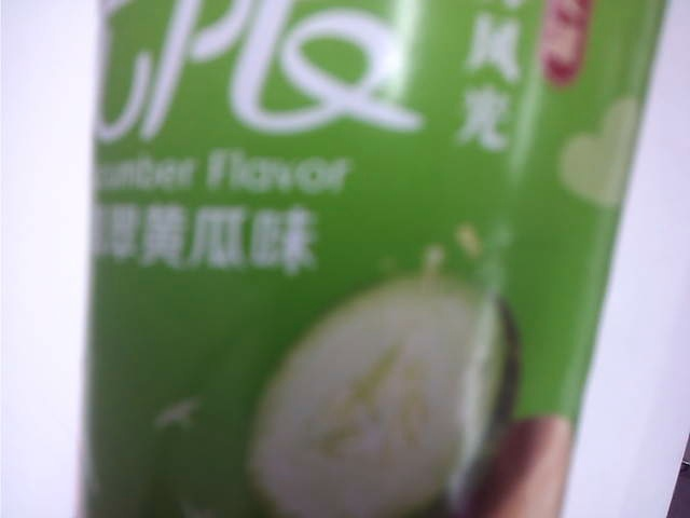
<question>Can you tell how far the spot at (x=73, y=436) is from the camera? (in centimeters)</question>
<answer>24.5 centimeters.</answer>
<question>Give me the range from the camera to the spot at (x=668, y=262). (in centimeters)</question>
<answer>25.4 centimeters.</answer>
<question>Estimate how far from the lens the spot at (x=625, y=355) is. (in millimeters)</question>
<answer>255 millimeters.</answer>
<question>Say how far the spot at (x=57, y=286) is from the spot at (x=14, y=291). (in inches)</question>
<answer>0.8 inches.</answer>
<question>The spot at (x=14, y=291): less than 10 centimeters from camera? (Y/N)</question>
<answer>N.</answer>
